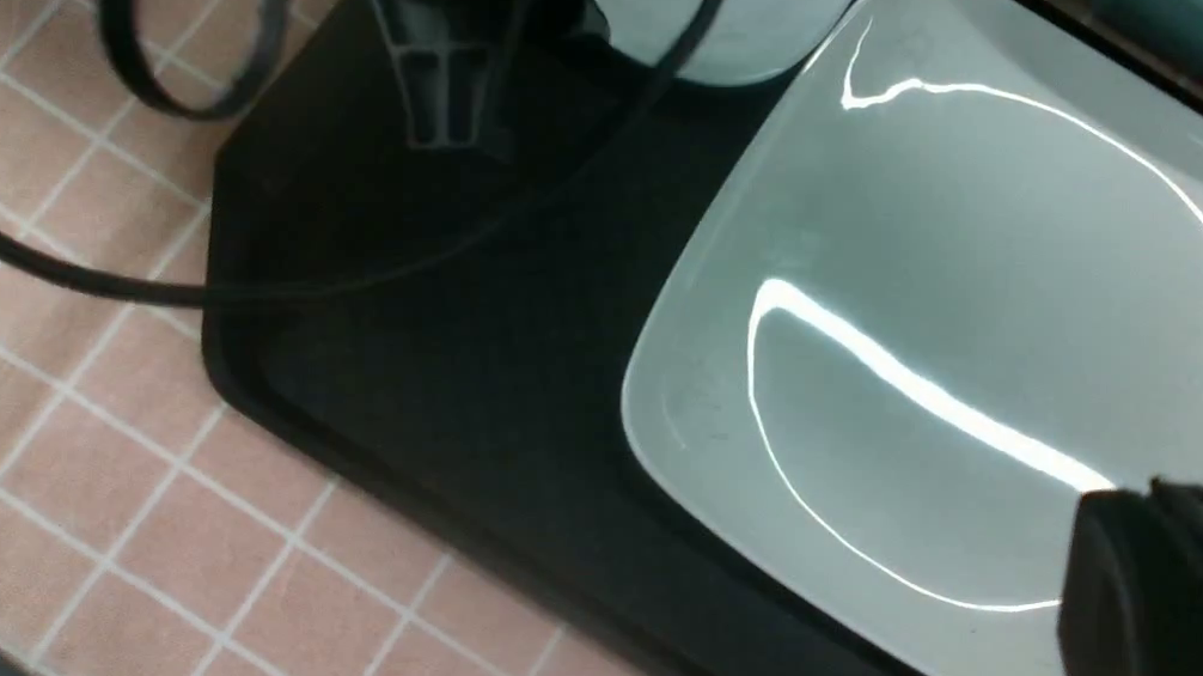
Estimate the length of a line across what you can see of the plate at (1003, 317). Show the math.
Actual span ≈ 24.7 cm
Edges: (837, 620), (1165, 93)
Apparent span = √((1165 - 837)² + (620 - 93)²) = 621 px
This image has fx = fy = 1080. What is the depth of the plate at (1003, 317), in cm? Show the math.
Distance from the camera = focal length × actual span / apparent span = 1080 × 24.7 / 621 = 43.0 cm
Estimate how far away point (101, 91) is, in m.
0.40
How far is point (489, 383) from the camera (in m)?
0.40
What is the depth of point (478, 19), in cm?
29.9
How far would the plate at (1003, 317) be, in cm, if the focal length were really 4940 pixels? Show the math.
Distance from the camera = focal length × actual span / apparent span = 4940 × 24.7 / 621 = 196.5 cm
